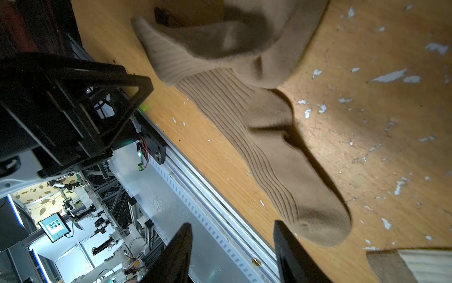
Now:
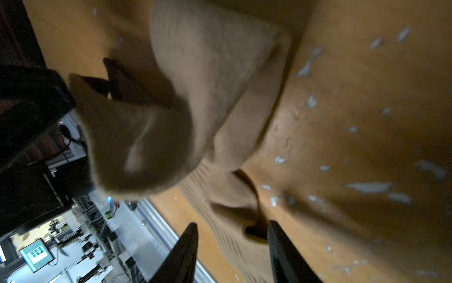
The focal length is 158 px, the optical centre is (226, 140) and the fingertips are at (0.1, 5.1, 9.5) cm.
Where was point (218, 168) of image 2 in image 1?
[260, 90]
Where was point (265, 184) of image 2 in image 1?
[301, 99]
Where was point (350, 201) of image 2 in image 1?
[373, 94]
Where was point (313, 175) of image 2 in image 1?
[345, 78]
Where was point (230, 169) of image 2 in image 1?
[275, 85]
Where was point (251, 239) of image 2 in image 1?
[289, 144]
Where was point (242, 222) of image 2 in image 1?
[281, 132]
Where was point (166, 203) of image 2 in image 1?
[197, 148]
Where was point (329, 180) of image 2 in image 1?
[357, 79]
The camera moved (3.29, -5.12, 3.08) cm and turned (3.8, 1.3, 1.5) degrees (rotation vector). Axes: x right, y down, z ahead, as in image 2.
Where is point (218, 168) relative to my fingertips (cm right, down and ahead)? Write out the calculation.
Same point in image 1: (260, 90)
Lens distortion: small, but non-square pixels can throw off triangulation
Depth by eye: about 11.3 cm
Right of the camera: about -0.6 cm
Down from the camera: about 1.8 cm
From the fingertips = (right, down, depth) - fingertips = (-0.6, 1.8, 11.3) - (0.1, 5.1, 9.5) = (-0.7, -3.3, 1.8) cm
Is that point where the fingertips would close? no
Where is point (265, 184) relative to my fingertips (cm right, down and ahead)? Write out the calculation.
Same point in image 1: (301, 99)
Lens distortion: small
Without the rotation = (301, 99) rotated by (-3.8, -1.3, -1.5) degrees = (295, 109)
Disparity in y = 109 - 184 = -75 px
Pixels from centre = 109 - 140 = -31 px
Depth = (focal length * move down - pixels from centre * move ahead) / disparity = (158 * (-5.12) - (-31) * 3.08) / (-75) = (-808.96 - (-95.48)) / (-75) = -713.48 / (-75) = 9.5 cm
Right of the camera: about 2.3 cm
Down from the camera: about 2.4 cm
From the fingertips = (right, down, depth) - fingertips = (2.3, 2.4, 9.5) - (0.1, 5.1, 9.5) = (2.2, -2.7, 0.0) cm
Is that point where the fingertips would close? no
